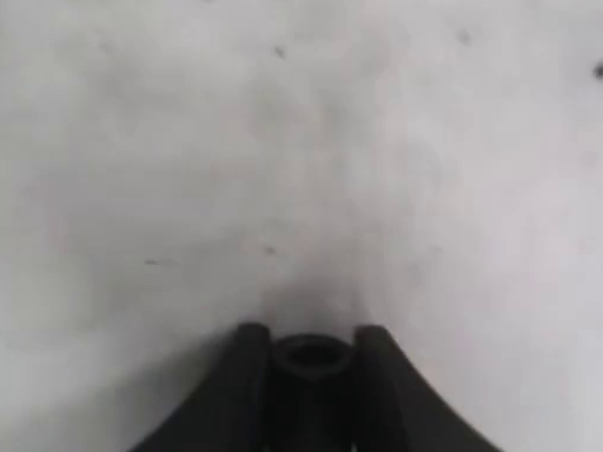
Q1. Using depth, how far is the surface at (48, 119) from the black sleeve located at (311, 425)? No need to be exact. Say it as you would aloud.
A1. seven centimetres

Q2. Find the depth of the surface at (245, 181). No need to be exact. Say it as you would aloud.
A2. eleven centimetres

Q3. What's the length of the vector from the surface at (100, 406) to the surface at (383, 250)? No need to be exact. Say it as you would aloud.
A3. six centimetres

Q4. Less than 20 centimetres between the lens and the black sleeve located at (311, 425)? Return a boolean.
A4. true

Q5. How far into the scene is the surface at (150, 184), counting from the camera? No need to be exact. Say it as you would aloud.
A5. ten centimetres

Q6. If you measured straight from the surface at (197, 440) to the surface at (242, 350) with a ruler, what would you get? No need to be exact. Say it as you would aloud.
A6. three centimetres

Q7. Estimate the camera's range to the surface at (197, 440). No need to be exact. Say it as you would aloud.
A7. eight centimetres

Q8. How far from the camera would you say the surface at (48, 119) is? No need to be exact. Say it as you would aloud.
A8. nine centimetres

